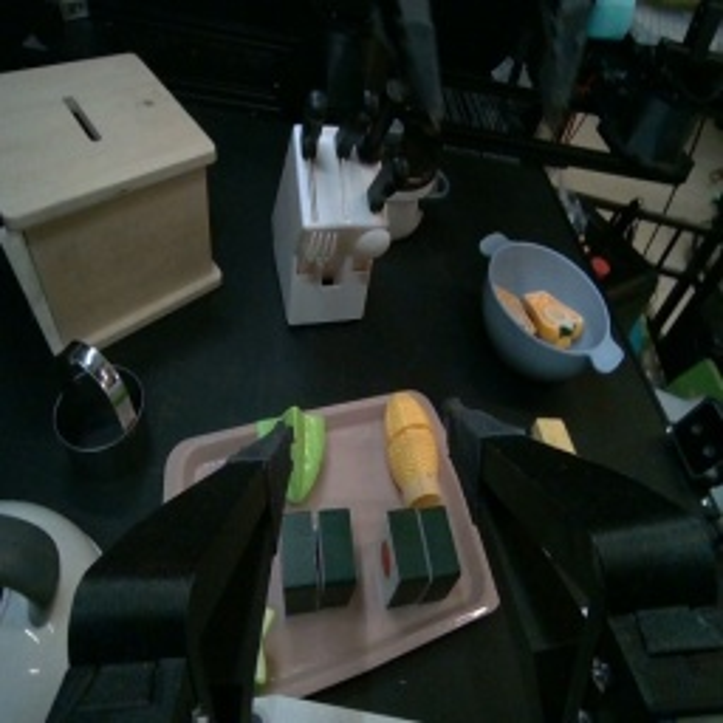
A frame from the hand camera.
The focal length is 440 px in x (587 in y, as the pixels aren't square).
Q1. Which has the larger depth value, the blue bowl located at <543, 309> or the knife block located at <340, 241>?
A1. The blue bowl.

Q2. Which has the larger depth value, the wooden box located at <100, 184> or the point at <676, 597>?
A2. The wooden box located at <100, 184>.

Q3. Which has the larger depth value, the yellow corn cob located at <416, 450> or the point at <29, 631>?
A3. The yellow corn cob located at <416, 450>.

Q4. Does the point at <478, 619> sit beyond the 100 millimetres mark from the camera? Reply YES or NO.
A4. YES.

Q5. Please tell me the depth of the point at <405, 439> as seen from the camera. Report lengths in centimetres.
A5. Approximately 32.2 centimetres.

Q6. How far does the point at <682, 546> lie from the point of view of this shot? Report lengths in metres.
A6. Approximately 0.072 metres.

